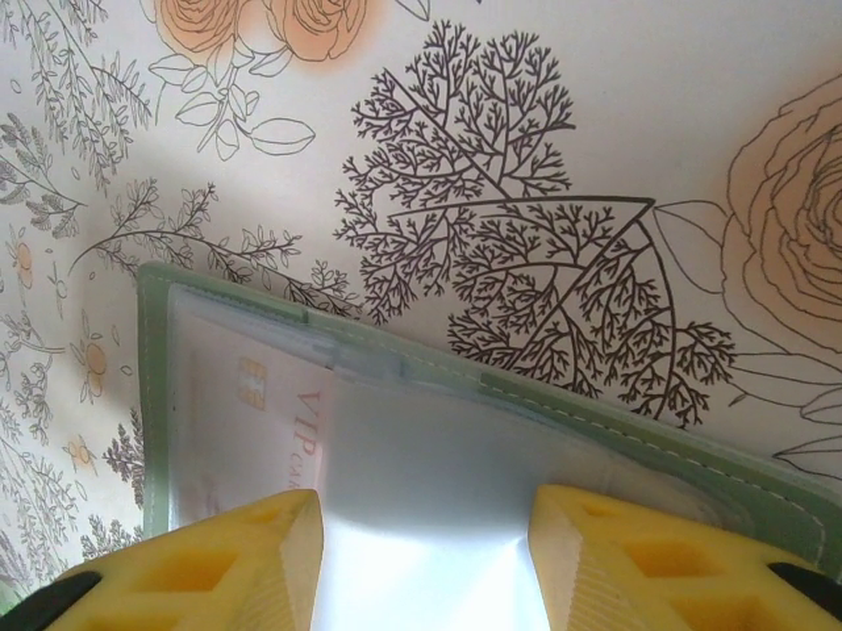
How far are the pincers' tips from the card at [251, 396]? Answer in centimetres. No need to be exact. Write numbers in words. -> five centimetres
How far are the pincers' tips from the holder at [151, 396]? Answer in centimetres. No need to be exact. Write numbers in words. -> ten centimetres
